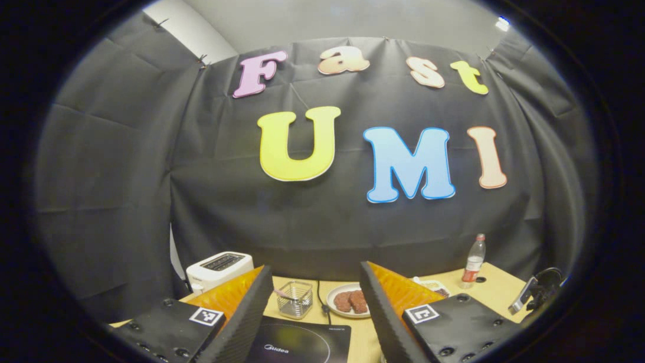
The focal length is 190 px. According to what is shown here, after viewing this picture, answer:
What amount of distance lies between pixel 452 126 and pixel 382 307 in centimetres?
88.0

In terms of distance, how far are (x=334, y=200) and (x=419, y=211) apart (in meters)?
0.33

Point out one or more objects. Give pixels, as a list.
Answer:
- pale grey ceiling (341, 10)
- white wall strip (187, 28)

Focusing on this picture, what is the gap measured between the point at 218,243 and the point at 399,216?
79.8 cm

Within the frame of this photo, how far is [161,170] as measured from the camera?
68.4cm

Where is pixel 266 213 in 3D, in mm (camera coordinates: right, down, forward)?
(-225, 148, 724)

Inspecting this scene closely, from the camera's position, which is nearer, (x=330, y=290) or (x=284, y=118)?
(x=330, y=290)

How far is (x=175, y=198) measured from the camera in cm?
75.8

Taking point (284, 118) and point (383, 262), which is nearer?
point (383, 262)

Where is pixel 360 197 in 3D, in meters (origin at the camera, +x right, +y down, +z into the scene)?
(0.144, 0.067, 0.692)

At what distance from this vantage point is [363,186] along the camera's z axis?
27.33 inches

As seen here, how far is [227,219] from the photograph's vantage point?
0.74m

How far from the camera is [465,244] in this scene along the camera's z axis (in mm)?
596

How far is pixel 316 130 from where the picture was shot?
72.5cm

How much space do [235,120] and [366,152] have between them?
2.040 feet

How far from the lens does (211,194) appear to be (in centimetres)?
75.0

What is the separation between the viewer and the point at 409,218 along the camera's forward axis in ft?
2.15
